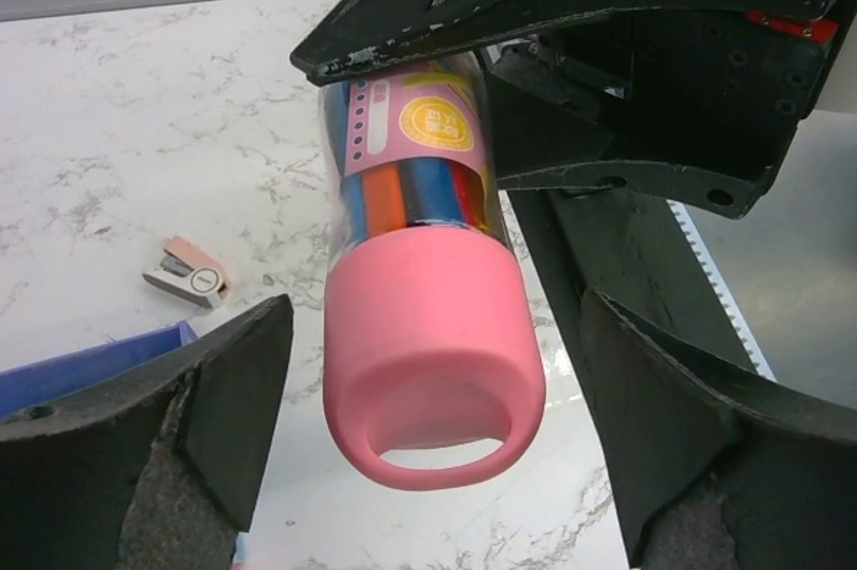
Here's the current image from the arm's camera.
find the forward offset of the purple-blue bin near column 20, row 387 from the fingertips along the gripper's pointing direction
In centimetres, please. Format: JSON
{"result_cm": 8.1}

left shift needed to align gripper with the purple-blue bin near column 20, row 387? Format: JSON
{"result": true}

